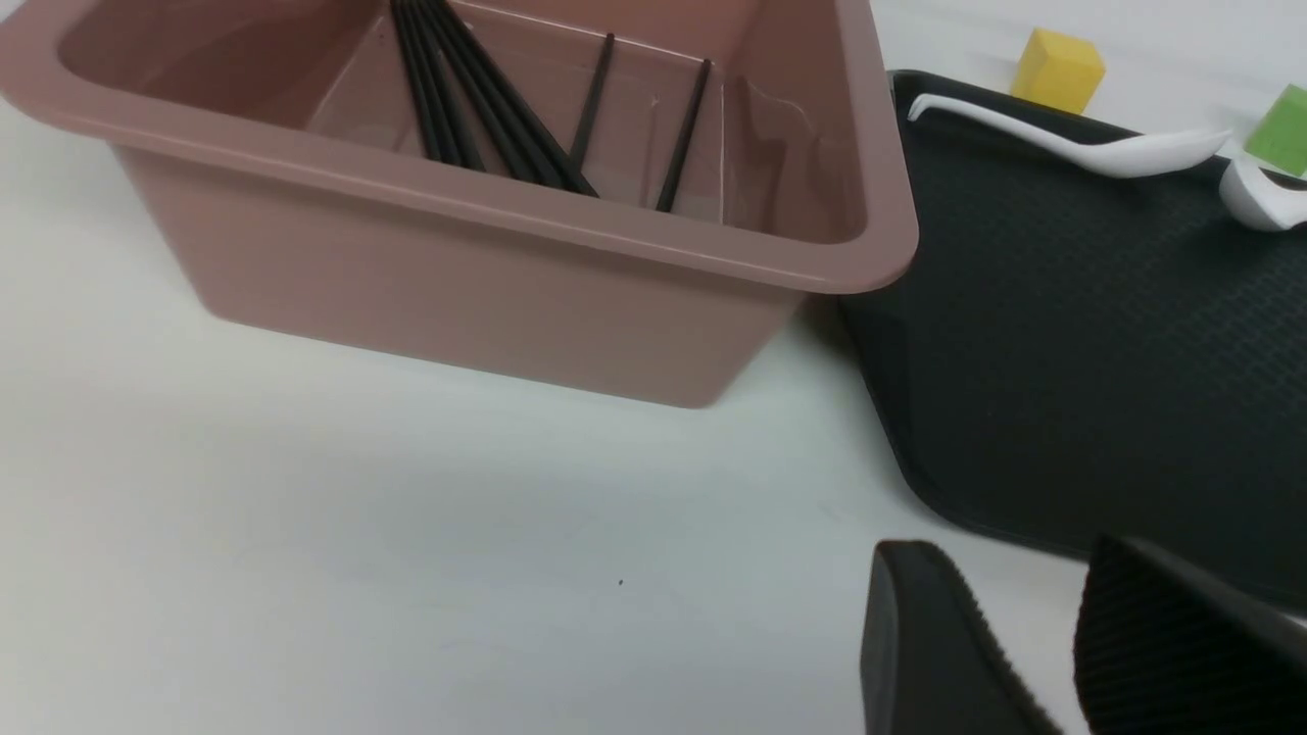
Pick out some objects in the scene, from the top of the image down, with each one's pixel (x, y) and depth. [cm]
1. yellow block: [1058, 70]; 48.9 cm
2. black chopstick: [425, 99]; 37.1 cm
3. black chopstick: [517, 137]; 37.1 cm
4. black chopstick: [580, 143]; 38.4 cm
5. black chopstick: [466, 150]; 35.2 cm
6. white plastic spoon: [1146, 154]; 45.0 cm
7. brown plastic bin: [744, 160]; 38.1 cm
8. black chopstick: [518, 167]; 35.7 cm
9. black chopstick: [570, 174]; 35.9 cm
10. white plastic spoon: [1251, 197]; 43.1 cm
11. black chopstick: [666, 201]; 36.7 cm
12. black tray: [1066, 355]; 34.5 cm

